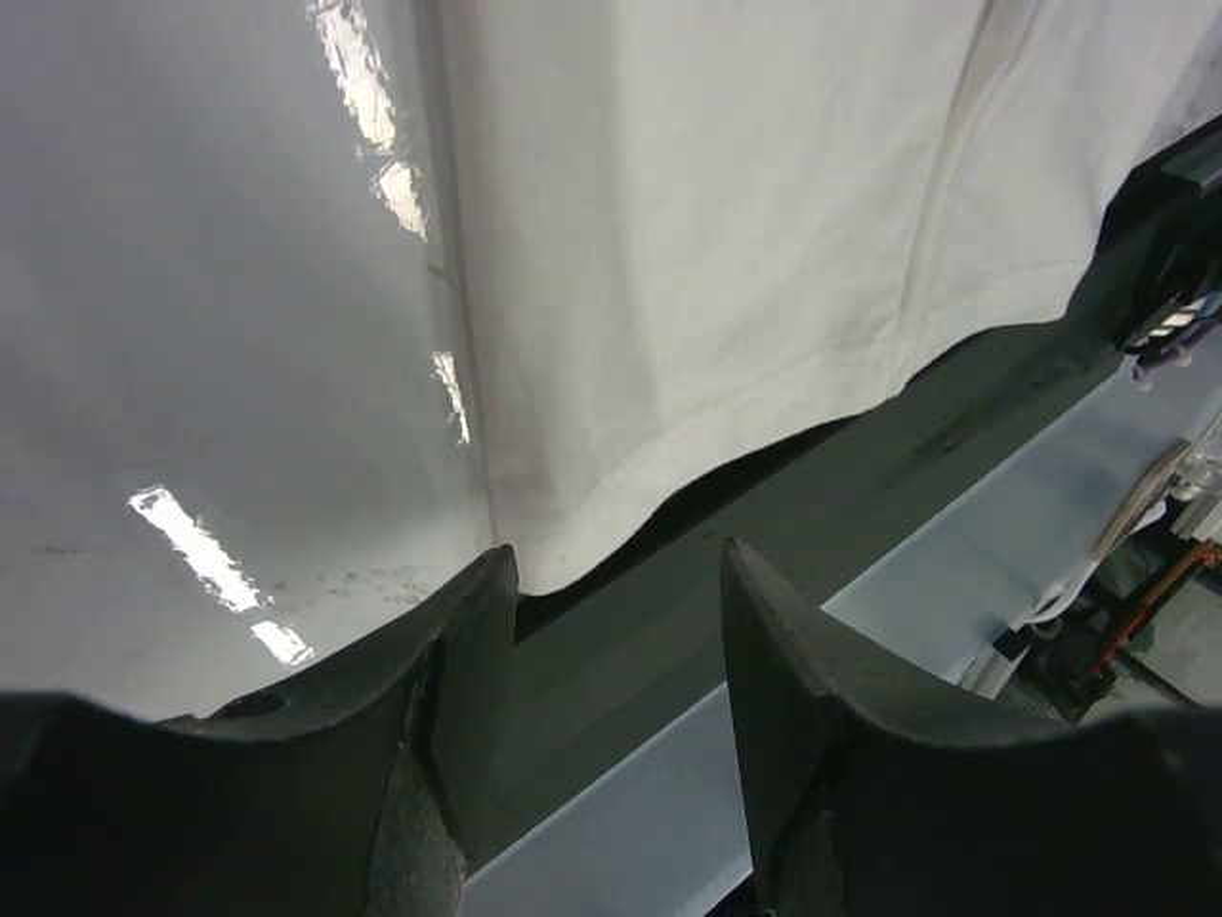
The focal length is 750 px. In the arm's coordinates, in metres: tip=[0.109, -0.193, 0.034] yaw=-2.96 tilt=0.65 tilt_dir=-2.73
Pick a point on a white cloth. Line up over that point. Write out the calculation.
White cloth: pixel (739, 211)
Spot straight below the gripper: (544, 482)
Offset right in the picture ~ 0.054 m
Offset up in the picture ~ 0.046 m
Picture right, in the arm's axes = (cos(yaw), sin(yaw)) = (cos(-2.96), sin(-2.96)) = (-0.984, -0.181)
Picture up, in the arm's axes = (-sin(yaw), cos(yaw)) = (0.181, -0.984)
Move = offset right * picture right + offset up * picture up = 0.054 * (-0.984, -0.181) + 0.046 * (0.181, -0.984) = (-0.045, -0.055) m
Target = tip + move = (0.109, -0.193) + (-0.045, -0.055) = (0.064, -0.248) m
Distance to move = sqrt((-0.045)**2 + (-0.055)**2) = 0.071 m
Lined up to begin with (within 0.02 m)? 0.071 >= 0.02, so no
